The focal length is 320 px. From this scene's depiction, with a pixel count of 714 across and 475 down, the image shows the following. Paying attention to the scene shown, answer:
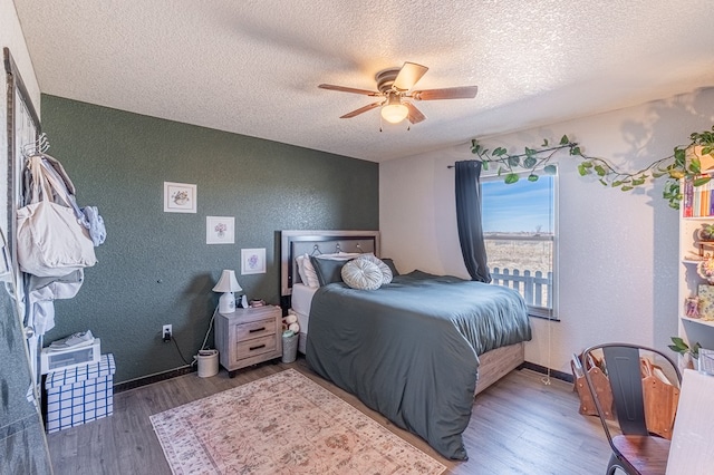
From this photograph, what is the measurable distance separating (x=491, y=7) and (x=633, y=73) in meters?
1.31

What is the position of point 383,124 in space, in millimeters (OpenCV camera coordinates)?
(256, -1107, 3090)

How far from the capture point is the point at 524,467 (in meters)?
1.87

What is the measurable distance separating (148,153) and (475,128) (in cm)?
313

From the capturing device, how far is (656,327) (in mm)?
2504

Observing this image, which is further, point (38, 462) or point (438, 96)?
point (438, 96)

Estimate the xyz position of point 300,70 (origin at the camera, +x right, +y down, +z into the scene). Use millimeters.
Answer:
(-369, -1093, 2072)

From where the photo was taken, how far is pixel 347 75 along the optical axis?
83.5 inches

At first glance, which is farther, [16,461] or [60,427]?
[60,427]

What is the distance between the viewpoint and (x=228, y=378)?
298 cm

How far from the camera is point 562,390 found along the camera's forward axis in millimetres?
2777

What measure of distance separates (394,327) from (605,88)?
2.31 metres

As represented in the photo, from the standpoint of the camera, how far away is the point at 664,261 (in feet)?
8.10

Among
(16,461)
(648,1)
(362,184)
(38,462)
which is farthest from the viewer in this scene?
(362,184)

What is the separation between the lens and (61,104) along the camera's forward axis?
2.48 m

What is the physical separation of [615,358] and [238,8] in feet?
8.31

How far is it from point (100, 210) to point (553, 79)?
3612 mm

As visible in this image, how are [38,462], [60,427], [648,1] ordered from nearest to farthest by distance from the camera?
[38,462] → [648,1] → [60,427]

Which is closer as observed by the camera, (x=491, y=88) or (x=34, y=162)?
(x=34, y=162)

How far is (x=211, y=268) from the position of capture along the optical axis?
323 cm

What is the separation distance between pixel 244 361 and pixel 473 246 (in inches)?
104

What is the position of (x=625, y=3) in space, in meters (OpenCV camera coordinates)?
(1.22, -1.06, 1.43)

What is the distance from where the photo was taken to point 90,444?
204cm
